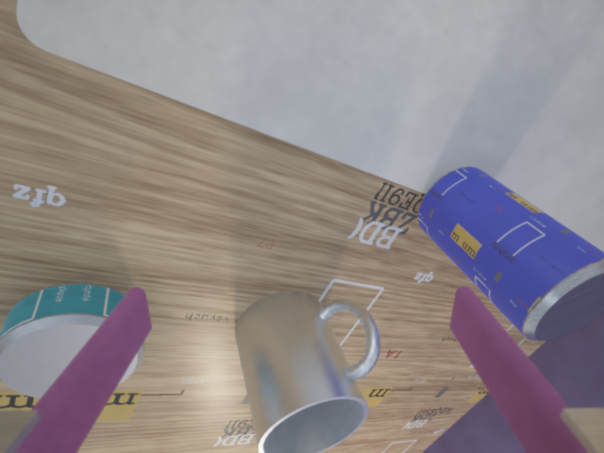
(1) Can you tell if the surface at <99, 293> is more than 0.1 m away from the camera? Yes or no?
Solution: yes
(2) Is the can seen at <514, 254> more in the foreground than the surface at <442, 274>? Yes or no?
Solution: yes
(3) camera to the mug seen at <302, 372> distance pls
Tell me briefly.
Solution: Close to 0.247 m.
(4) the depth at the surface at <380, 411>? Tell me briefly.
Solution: Estimated at 0.516 m.
